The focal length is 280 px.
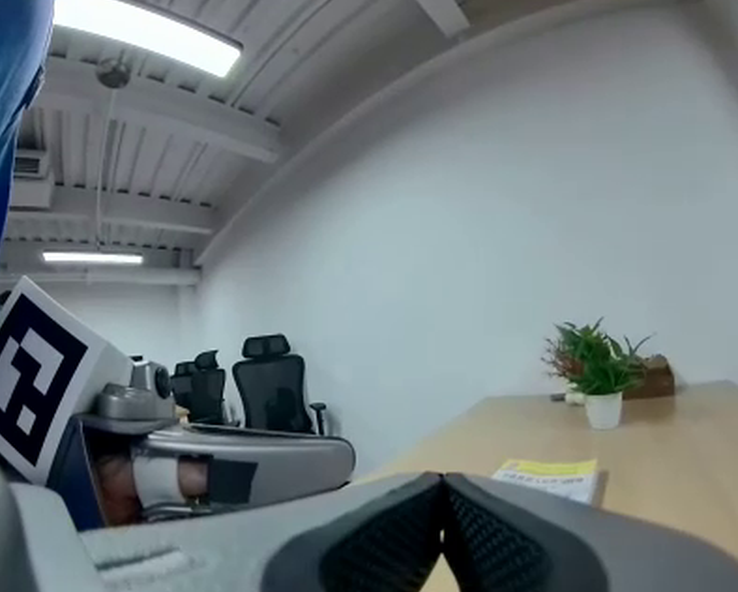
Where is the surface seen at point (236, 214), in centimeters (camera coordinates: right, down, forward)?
(-143.0, -87.6, 303.6)

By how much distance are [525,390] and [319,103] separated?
248.7 centimetres

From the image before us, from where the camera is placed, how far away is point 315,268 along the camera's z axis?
6.892 ft

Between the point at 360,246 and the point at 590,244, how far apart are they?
4.210 feet

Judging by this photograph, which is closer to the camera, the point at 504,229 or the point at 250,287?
the point at 504,229

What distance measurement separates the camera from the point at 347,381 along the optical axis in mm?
1803

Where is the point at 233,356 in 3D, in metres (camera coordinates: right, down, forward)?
(-1.580, 0.657, 3.195)

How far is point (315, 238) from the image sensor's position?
2131 millimetres

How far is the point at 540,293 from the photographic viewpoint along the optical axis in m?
1.012

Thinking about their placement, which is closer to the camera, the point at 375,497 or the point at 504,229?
the point at 375,497

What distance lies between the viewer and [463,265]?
128.0 centimetres

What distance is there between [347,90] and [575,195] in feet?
5.760

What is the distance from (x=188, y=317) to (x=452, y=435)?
488.0 centimetres

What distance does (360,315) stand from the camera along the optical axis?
174.3 centimetres

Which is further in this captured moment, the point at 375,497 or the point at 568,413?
the point at 568,413

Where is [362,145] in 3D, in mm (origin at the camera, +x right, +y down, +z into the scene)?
(-79, -1027, 1875)

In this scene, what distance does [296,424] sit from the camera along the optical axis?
1967 millimetres

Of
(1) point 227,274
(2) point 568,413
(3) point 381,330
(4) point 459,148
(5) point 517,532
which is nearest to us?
(5) point 517,532

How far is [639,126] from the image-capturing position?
29.09 inches

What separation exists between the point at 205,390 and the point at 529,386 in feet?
8.733

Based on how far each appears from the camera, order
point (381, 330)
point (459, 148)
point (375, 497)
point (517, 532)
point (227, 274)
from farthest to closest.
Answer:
point (227, 274) > point (381, 330) > point (459, 148) > point (375, 497) > point (517, 532)

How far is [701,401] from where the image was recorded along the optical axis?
0.399 meters

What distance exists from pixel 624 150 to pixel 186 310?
5.439 m
